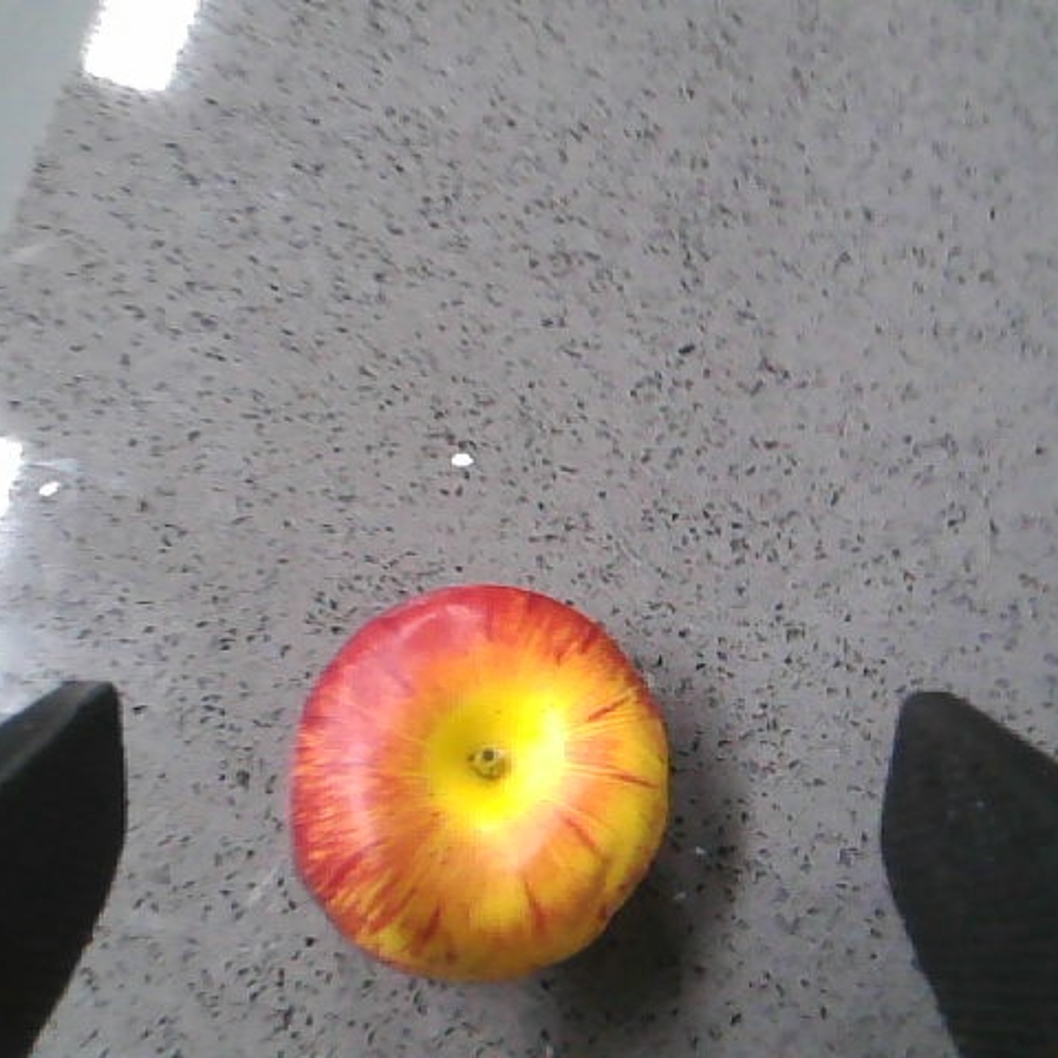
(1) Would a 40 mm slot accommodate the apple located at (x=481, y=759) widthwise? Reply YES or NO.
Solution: NO
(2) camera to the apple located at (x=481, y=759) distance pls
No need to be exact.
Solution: 0.20 m
